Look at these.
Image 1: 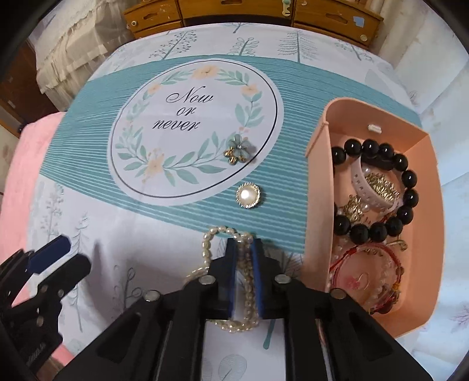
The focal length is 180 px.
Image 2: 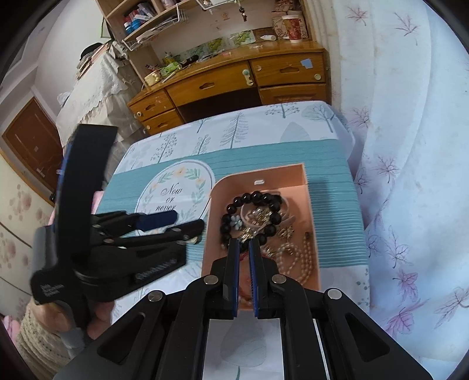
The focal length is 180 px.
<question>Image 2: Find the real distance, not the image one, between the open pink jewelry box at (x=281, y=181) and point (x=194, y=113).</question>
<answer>Roughly 91.3 cm.</answer>
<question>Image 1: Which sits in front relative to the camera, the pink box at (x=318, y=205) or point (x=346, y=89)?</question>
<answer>The pink box at (x=318, y=205).</answer>
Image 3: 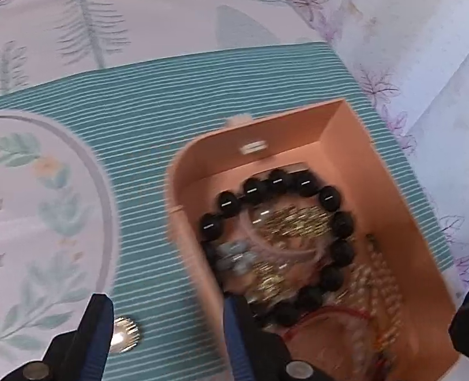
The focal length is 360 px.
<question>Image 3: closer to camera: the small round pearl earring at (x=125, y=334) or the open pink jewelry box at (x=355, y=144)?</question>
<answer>The small round pearl earring.</answer>
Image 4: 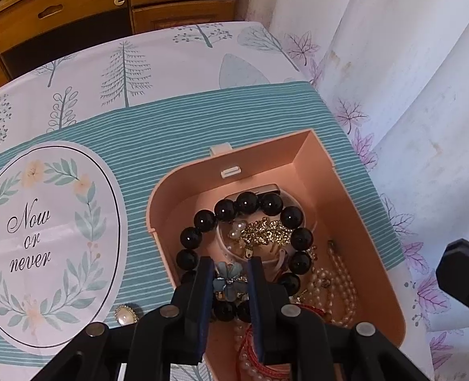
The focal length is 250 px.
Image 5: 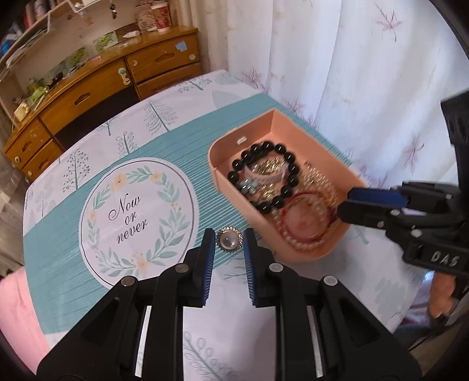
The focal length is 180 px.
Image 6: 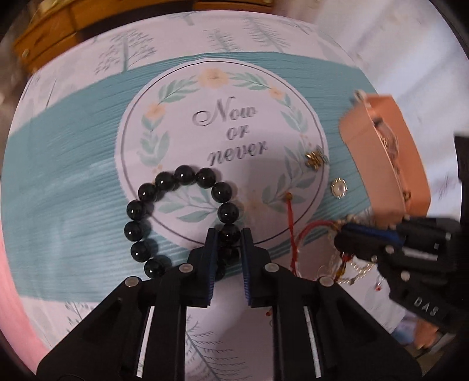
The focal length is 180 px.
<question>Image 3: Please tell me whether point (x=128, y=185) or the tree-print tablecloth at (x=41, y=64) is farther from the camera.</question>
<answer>The tree-print tablecloth at (x=41, y=64).</answer>
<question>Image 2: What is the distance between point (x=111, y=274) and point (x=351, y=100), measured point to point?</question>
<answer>Roughly 66.9 cm.</answer>
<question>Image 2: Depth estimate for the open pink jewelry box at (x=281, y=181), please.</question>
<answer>Roughly 26.1 cm.</answer>
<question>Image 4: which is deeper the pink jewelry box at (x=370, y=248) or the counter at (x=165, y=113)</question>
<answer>The counter.</answer>
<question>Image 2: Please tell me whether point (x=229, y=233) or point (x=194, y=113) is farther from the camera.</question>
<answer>Point (x=194, y=113).</answer>
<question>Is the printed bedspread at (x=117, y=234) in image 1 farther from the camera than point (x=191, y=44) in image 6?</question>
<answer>Nope.</answer>
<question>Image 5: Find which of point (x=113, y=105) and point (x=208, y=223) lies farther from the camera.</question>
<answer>Point (x=113, y=105).</answer>
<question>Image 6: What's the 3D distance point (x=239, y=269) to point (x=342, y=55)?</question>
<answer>Roughly 42.0 cm.</answer>
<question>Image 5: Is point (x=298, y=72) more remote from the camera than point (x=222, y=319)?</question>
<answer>Yep.</answer>
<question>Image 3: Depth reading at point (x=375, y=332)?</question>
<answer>Roughly 17.9 cm.</answer>
